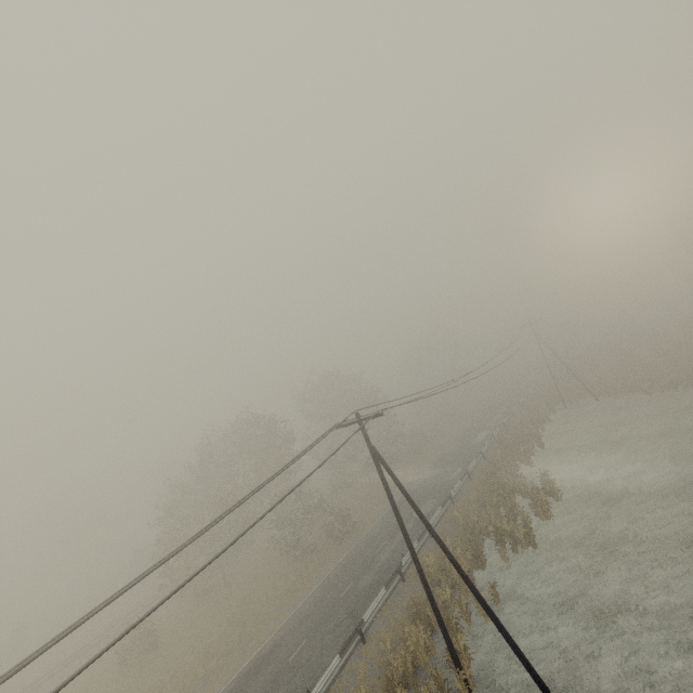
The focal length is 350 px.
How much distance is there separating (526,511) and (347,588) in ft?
47.9

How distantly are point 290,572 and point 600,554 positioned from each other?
23656 mm

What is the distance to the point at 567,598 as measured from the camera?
17.3m

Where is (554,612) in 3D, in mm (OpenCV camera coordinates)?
(10086, 12862, 16766)

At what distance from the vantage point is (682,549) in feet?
56.9

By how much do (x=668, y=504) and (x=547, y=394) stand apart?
32894mm

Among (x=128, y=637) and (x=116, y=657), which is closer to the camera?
(x=128, y=637)

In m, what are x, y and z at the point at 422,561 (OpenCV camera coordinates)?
(5.32, 14.97, 24.14)

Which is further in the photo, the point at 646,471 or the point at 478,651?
the point at 646,471

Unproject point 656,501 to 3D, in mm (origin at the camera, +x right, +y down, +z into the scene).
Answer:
(19277, 9655, 21531)

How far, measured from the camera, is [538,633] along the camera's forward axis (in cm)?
1599

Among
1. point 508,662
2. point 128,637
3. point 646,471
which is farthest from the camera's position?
point 128,637

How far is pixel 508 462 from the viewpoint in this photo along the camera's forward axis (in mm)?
33375

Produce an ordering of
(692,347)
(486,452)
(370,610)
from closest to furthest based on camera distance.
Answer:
(370,610) → (486,452) → (692,347)

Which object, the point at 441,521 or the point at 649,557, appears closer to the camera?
the point at 649,557

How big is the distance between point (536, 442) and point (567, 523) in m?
14.4

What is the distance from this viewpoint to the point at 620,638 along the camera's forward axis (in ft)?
47.0

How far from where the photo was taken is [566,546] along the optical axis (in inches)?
825
